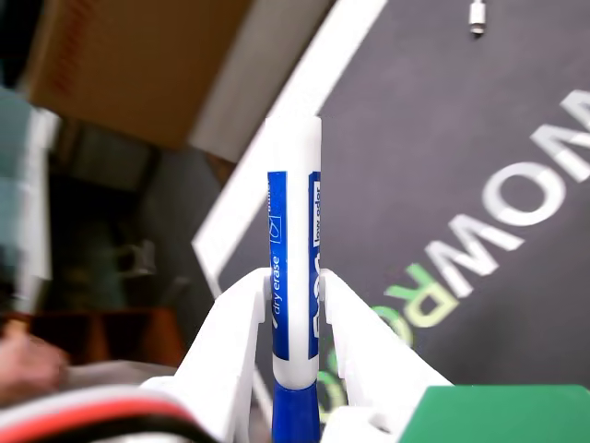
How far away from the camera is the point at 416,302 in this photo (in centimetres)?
20.7

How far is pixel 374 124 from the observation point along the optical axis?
0.25 metres

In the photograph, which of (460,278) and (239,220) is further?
(239,220)

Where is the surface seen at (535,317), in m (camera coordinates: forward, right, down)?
(0.165, 0.125, 0.047)

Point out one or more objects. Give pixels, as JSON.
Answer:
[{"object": "blue marker", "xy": [293, 277]}]

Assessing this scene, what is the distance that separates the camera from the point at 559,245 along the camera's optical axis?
0.16 meters

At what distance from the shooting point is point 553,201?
0.545ft

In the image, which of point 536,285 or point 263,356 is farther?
point 263,356

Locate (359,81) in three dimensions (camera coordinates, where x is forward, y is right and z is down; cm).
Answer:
(26.2, 5.4, -11.8)

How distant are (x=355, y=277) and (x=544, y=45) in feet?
0.59

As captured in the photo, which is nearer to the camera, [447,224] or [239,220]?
[447,224]

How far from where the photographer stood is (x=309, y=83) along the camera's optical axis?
30.3cm

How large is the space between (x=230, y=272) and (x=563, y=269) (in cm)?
26.4

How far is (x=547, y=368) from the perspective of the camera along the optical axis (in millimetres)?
158

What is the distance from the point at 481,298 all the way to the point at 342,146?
0.493 feet

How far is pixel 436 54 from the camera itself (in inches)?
8.69

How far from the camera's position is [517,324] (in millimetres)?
169

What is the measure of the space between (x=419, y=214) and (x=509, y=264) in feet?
0.19
